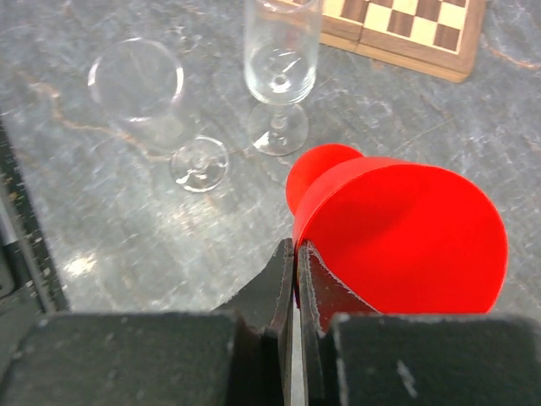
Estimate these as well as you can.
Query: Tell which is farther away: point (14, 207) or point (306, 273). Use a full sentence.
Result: Between point (306, 273) and point (14, 207), the one that lies farther from the camera is point (14, 207).
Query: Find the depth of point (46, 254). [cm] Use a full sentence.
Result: The distance between the lens and point (46, 254) is 42.0 centimeters.
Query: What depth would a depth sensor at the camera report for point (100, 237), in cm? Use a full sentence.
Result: Relative to the camera, point (100, 237) sits at a depth of 42.1 centimeters.
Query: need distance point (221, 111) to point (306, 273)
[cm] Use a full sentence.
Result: A string stretched from point (221, 111) to point (306, 273) would measure 36.8 centimeters.
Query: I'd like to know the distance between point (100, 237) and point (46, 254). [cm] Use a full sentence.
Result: The vector from point (100, 237) to point (46, 254) has a length of 6.0 centimeters.
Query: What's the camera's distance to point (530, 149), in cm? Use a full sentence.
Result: The estimated depth of point (530, 149) from the camera is 43.4 centimeters.
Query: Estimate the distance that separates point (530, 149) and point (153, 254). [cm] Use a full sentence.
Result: Going straight from point (530, 149) to point (153, 254) covers 47.5 centimeters.
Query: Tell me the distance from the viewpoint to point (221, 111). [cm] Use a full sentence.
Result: The distance from the camera to point (221, 111) is 44.1 centimeters.
